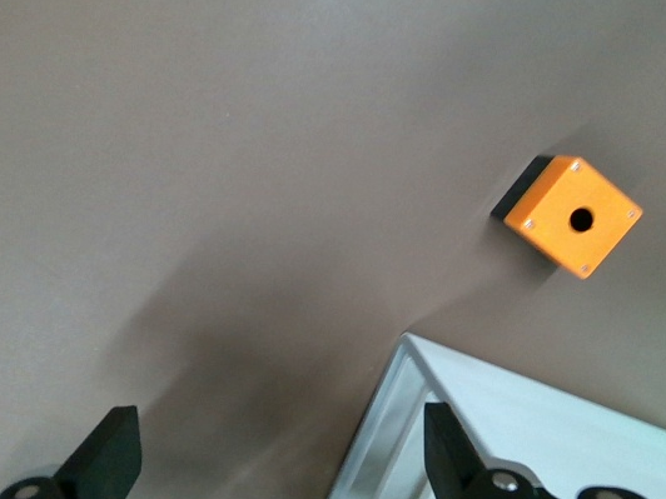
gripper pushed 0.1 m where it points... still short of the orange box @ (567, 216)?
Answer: yes
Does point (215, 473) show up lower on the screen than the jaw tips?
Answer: yes
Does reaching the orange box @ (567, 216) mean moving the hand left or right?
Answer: right
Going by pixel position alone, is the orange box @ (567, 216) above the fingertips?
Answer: yes
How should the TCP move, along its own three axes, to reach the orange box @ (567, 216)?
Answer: 0.222 m to the right, 0.049 m up and 0.236 m forward
